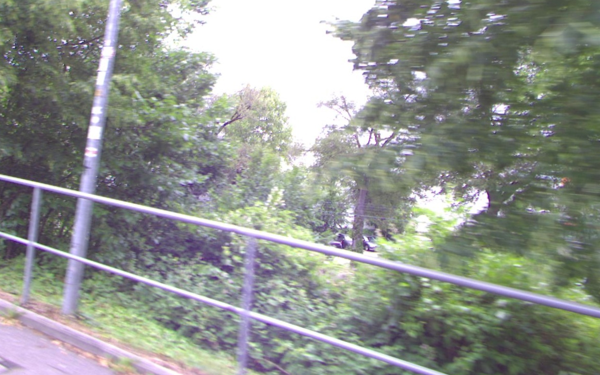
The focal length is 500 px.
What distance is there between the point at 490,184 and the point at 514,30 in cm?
86

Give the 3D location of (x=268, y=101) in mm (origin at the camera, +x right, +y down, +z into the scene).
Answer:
(-3092, -8171, 48936)

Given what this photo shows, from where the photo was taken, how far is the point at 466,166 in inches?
129

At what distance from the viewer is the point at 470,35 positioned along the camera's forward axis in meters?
2.94

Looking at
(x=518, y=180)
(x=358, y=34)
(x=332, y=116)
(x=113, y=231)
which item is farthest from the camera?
(x=332, y=116)

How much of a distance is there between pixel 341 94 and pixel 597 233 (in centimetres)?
3287

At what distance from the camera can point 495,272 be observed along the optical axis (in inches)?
219

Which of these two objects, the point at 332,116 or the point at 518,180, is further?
the point at 332,116

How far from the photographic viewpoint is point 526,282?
5.44 m

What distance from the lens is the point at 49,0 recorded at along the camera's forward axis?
455 centimetres

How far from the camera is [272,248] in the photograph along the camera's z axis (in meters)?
7.71

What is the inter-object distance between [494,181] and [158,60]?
682 cm

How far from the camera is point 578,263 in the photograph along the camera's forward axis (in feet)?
10.6

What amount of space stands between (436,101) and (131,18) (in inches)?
167

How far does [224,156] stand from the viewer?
1073cm

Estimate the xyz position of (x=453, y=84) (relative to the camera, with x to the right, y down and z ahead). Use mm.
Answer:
(847, -556, 2874)

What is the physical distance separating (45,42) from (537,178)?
175 inches

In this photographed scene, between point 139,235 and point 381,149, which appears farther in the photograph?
point 139,235

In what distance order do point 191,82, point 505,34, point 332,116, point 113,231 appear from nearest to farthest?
point 505,34 < point 113,231 < point 191,82 < point 332,116

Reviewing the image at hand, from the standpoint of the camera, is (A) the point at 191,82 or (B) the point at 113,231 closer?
(B) the point at 113,231

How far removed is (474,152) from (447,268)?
12.0 feet

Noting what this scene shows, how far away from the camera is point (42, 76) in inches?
206

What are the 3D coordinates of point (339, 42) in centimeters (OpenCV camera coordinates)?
(32, -116, 417)
